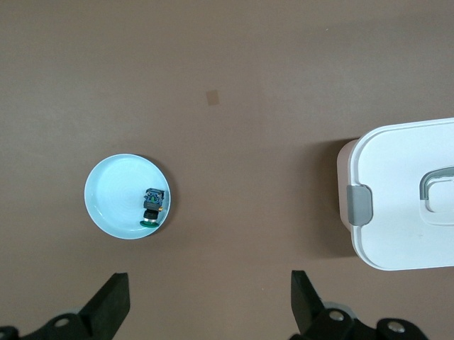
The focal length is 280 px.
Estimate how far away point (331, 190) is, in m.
0.583
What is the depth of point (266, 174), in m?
0.583
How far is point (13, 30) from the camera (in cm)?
56.4
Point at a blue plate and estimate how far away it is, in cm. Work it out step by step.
Location: (117, 183)
Opposite edges: (84, 196), (170, 196)
Size in the image = 170 − 84 = 86 px
True size ≈ 18.4 cm
Distance = focal length × true size ÷ size in the image = 280 × 18.4 ÷ 86 = 59.9 cm
